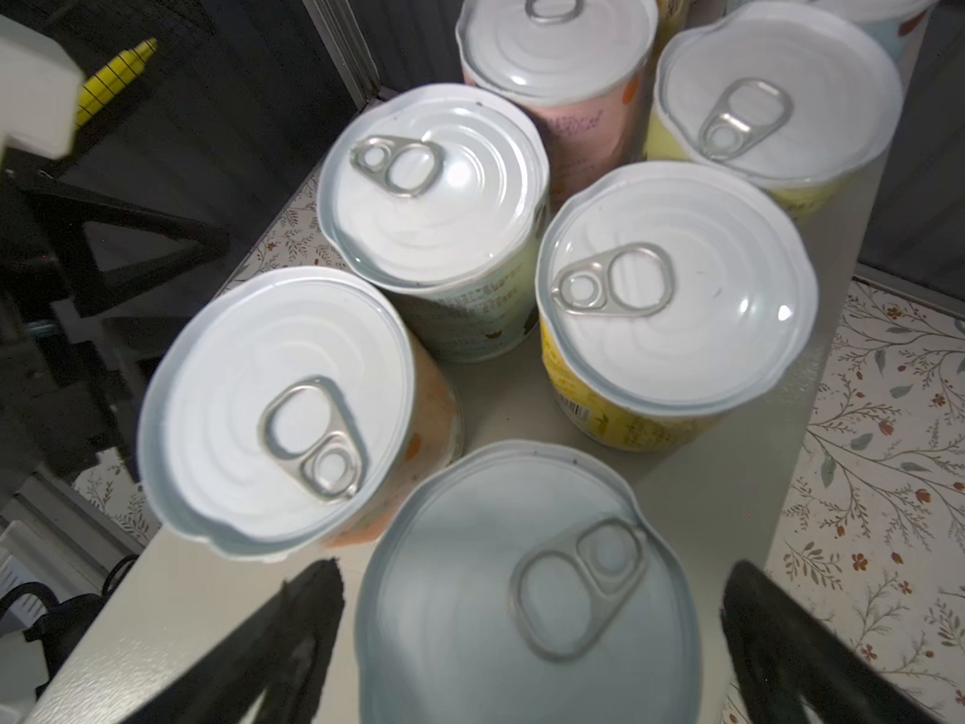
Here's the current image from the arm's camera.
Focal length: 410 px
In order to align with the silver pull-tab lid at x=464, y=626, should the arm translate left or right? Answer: Left.
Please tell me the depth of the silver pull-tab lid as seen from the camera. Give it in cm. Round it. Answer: 9cm.
